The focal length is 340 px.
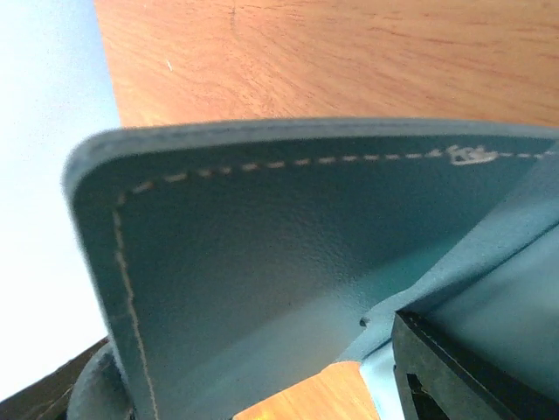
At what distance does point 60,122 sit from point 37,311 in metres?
0.308

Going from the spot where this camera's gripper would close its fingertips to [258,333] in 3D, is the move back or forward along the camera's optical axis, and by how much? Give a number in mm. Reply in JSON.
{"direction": "back", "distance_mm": 27}

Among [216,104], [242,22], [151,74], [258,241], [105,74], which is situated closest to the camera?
[258,241]

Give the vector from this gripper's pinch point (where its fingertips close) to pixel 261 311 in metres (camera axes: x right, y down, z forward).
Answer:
(-0.003, -0.016, -0.035)

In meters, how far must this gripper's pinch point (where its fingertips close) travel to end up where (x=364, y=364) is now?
0.046

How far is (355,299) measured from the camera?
0.072 metres

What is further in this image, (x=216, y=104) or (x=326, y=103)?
(x=216, y=104)

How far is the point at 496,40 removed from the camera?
0.065 m

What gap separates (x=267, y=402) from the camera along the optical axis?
0.255 meters

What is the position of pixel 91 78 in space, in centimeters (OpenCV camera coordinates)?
(-23.2, -16.1, 42.4)

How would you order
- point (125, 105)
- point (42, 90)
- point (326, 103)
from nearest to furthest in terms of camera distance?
point (326, 103), point (125, 105), point (42, 90)

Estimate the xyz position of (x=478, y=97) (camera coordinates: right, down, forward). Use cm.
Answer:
(4.2, -2.3, 7.0)

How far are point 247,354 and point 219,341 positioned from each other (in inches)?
0.52

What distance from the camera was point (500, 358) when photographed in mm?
70

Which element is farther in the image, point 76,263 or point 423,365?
point 76,263

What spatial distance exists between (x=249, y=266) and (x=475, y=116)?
5.8 centimetres

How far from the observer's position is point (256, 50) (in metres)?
0.131

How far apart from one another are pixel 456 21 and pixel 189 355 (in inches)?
3.32

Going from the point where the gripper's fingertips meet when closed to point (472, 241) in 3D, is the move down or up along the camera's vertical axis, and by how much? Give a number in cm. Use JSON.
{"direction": "up", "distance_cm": 2.7}

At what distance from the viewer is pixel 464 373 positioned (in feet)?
0.204

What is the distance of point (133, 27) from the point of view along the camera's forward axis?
251 mm

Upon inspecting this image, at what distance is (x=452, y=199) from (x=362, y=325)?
4.8 centimetres

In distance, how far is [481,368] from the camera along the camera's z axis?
62mm

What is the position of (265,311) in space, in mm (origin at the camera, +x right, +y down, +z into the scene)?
(-2, 19, 62)

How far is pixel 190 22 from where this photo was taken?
0.170 m

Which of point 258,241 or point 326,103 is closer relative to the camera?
point 258,241

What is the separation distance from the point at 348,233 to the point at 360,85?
0.059 meters
